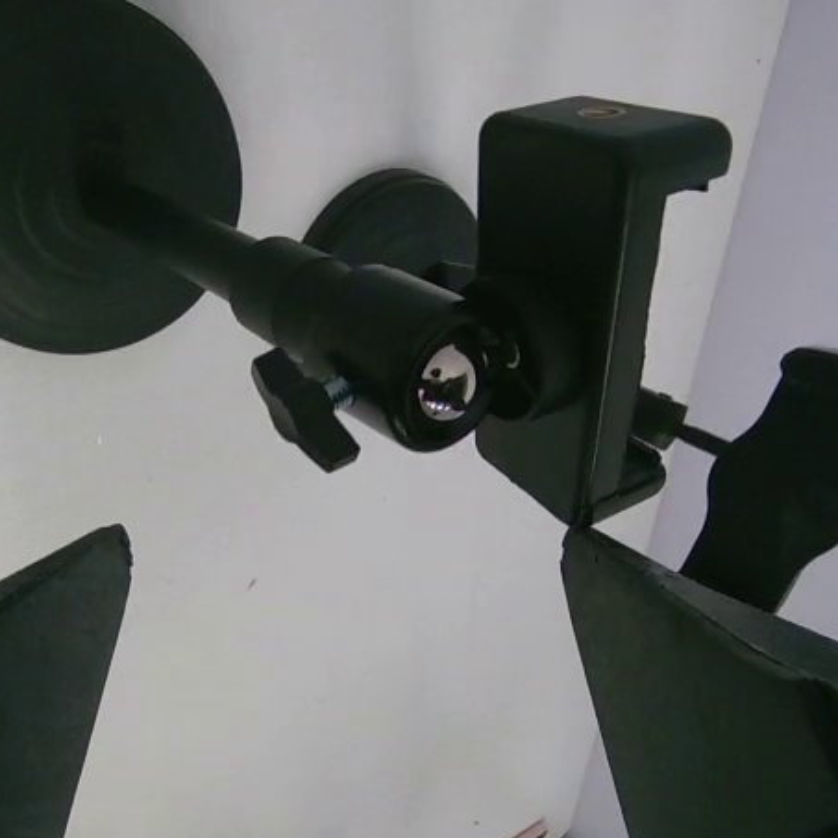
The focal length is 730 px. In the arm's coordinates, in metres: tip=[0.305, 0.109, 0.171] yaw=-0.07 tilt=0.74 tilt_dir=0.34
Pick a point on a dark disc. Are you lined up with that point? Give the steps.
Dark disc: pixel (17, 87)
Spot straight below the gripper: (63, 310)
Offset right in the picture ≈ 0.002 m
Offset up in the picture ≈ 0.068 m
Picture right, in the arm's axes = (cos(yaw), sin(yaw)) = (cos(-0.07), sin(-0.07)) = (0.998, -0.070)
Picture up, in the arm's axes = (-sin(yaw), cos(yaw)) = (0.070, 0.998)
Move = offset right × picture right + offset up × picture up = 0.002 × (0.998, -0.070) + 0.068 × (0.070, 0.998) = (0.007, 0.068) m
Goal = tip + move = (0.305, 0.109) + (0.007, 0.068) = (0.312, 0.177) m
Length of the move = √(0.007² + 0.068²) = 0.068 m
Lined up (within 0.02 m)? 0.068 ≥ 0.02, so no
